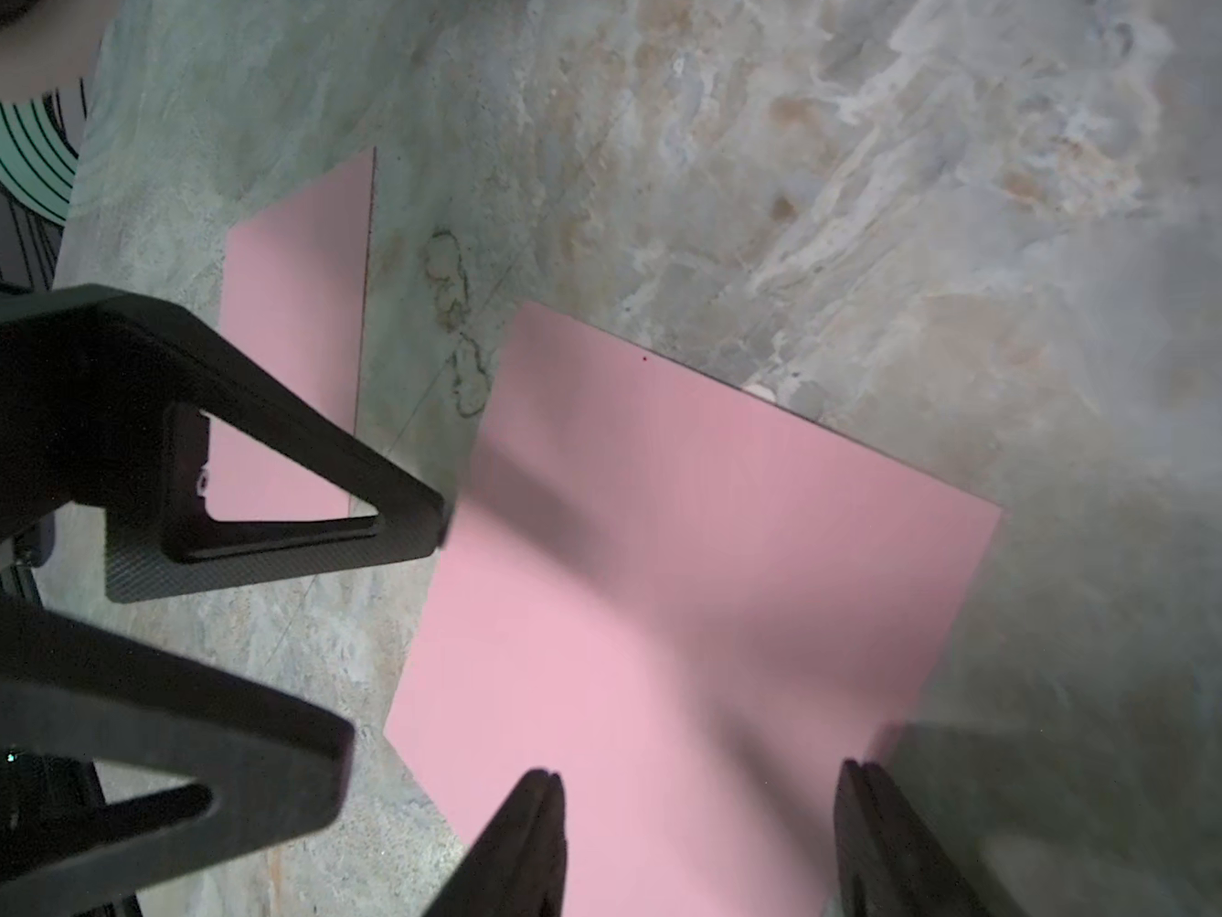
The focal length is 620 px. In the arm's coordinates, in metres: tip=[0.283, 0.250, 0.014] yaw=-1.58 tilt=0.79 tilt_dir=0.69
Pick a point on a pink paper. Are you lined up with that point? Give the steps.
Pink paper: pixel (702, 579)
Spot straight below the gripper: (740, 791)
Gap right in the picture ≈ -0.008 m
Gap up in the picture ≈ 0.034 m
Picture right, in the arm's axes = (cos(yaw), sin(yaw)) = (cos(-1.58), sin(-1.58)) = (-0.009, -1.000)
Picture up, in the arm's axes = (-sin(yaw), cos(yaw)) = (1.000, -0.009)
Move = gap right · picture right + gap up · picture up = -0.008 · (-0.009, -1.000) + 0.034 · (1.000, -0.009) = (0.034, 0.008) m
New position = tip + move = (0.283, 0.250) + (0.034, 0.008) = (0.317, 0.258) m
Length of the move = √(0.034² + 0.008²) = 0.035 m
Lined up (within 0.02 m)? 0.035 ≥ 0.02, so no
